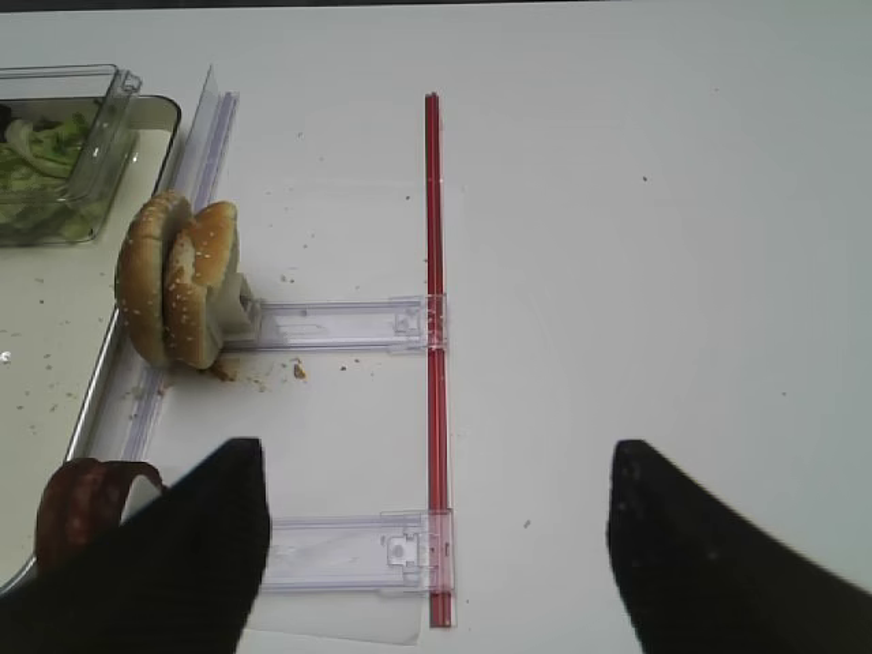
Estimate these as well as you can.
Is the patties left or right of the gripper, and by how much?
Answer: 147 mm left
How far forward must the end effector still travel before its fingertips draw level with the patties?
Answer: 129 mm
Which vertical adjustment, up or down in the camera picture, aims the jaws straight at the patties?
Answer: down
